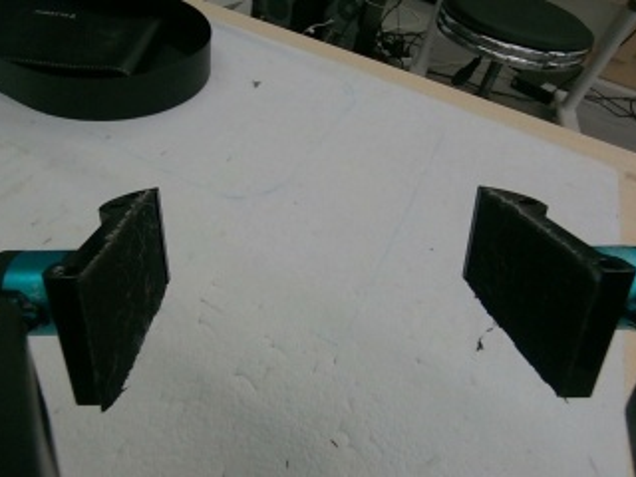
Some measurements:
Q1. Tell me the depth offset from the point at (338, 307) to the point at (547, 152).
a. 0.265 m b. 0.378 m c. 0.131 m d. 0.186 m
A1. c

Q2. Which is further off, the point at (191, 126) or the point at (511, 223)?
a. the point at (191, 126) b. the point at (511, 223)
A2. a

Q3. For the point at (86, 80) and the point at (213, 293), how much farther from the camera is the first?
a. 0.027 m b. 0.051 m c. 0.094 m d. 0.015 m
A3. b

Q4. What's the distance from my viewpoint to the point at (219, 215)?
a. 0.116 m b. 0.464 m c. 0.232 m
A4. c

Q5. Compute the norm of the vector from the point at (338, 307) to the point at (511, 223).
a. 0.234 m b. 0.118 m
A5. b

